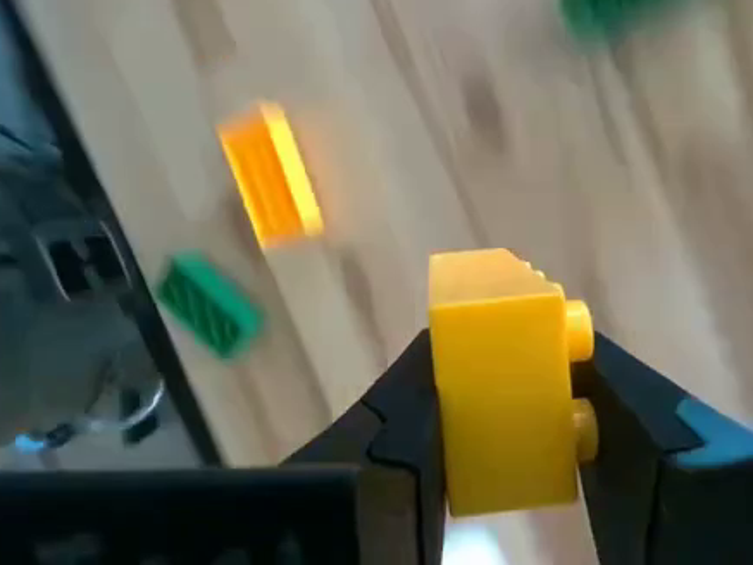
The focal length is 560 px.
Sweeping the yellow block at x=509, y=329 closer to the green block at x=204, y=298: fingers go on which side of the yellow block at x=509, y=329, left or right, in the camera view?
right
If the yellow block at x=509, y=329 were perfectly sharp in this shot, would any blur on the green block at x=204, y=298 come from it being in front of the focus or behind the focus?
behind the focus
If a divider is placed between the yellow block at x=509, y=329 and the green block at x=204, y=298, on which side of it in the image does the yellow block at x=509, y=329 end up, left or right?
right
